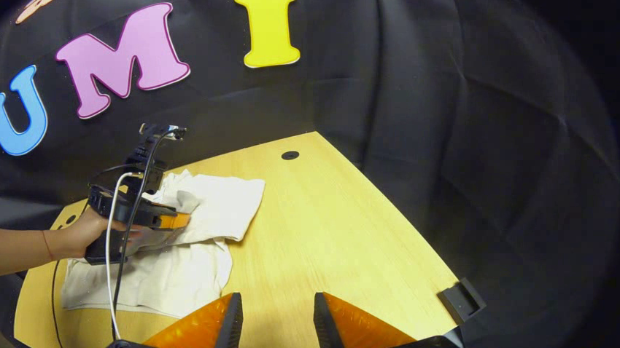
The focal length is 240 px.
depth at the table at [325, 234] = 16.9 inches
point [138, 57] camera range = 16.8 inches
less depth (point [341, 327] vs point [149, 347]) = point [149, 347]
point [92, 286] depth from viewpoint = 11.1 inches
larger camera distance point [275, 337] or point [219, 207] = point [219, 207]
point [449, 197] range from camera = 26.4 inches
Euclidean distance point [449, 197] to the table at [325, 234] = 19.5 inches
